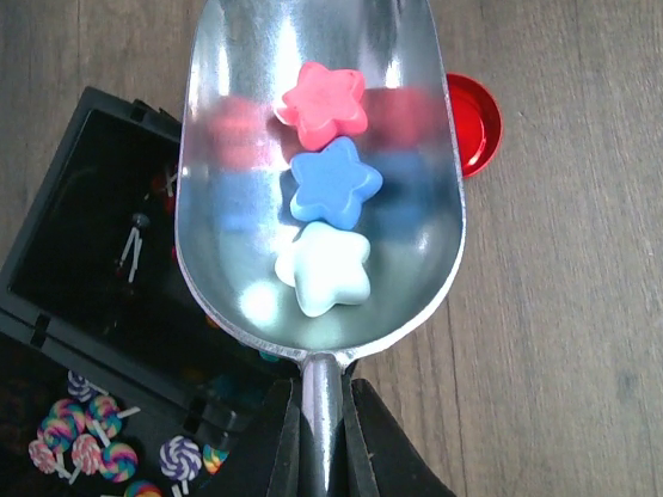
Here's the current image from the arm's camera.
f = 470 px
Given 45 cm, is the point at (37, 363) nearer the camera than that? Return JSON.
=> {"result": true}
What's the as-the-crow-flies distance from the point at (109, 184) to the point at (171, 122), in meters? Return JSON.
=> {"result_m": 0.068}
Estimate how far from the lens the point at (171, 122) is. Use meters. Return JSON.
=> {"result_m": 0.222}
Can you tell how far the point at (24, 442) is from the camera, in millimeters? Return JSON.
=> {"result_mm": 286}
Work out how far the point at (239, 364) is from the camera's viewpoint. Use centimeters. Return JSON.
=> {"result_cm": 28.1}
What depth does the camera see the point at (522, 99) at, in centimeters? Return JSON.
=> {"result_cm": 27.8}
